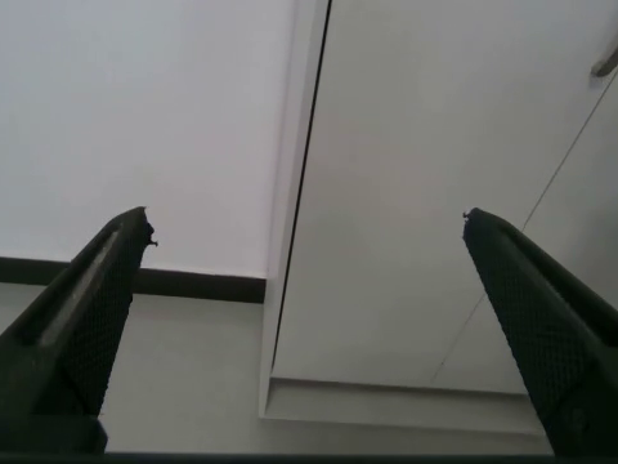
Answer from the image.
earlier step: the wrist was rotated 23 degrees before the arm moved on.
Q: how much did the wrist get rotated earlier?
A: 23 degrees
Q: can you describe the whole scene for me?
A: a tall, pale cabinet with a dark handle near the top right stands next to a plain white wall with a dark baseboard. the floor is light grey and looks bare. dark gripper fingers show at the left and right edges.
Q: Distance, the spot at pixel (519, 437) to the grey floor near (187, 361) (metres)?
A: 0.547
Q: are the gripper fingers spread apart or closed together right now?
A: they're spread wide apart.
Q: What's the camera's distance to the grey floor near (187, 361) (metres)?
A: 0.662
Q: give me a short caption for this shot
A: pale cabinet beside a white wall
